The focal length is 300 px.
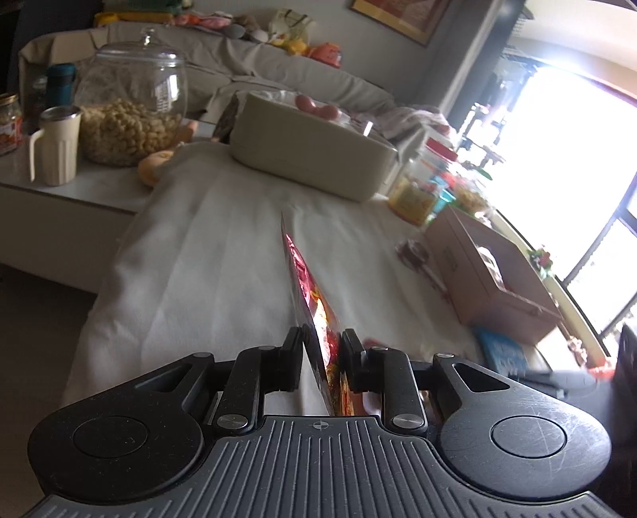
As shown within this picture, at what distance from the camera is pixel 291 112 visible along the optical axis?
0.352m

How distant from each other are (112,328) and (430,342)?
284mm

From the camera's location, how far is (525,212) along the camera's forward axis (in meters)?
2.604

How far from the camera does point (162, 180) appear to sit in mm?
306

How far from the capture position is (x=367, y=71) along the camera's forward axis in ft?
6.177

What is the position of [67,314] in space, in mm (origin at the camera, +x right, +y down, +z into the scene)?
(-610, 125, 525)

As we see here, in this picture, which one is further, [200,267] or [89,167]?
[89,167]

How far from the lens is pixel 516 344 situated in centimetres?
32.7

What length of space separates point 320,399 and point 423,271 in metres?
0.258

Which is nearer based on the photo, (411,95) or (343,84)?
(343,84)

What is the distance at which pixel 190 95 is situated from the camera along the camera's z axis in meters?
1.196

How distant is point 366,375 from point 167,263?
0.189m

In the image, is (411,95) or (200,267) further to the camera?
(411,95)

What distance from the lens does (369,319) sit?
27.5 cm

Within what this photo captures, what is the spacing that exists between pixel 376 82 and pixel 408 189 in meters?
1.954

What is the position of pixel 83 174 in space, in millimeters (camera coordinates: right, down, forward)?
(-466, -176, 435)

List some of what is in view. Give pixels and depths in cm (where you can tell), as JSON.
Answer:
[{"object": "red snack packet", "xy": [307, 287]}, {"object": "beige box", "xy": [311, 159], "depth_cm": 39.8}, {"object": "cardboard box", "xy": [490, 279], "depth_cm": 30.8}, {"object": "cream mug", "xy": [56, 148]}]

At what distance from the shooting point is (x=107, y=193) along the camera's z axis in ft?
1.417
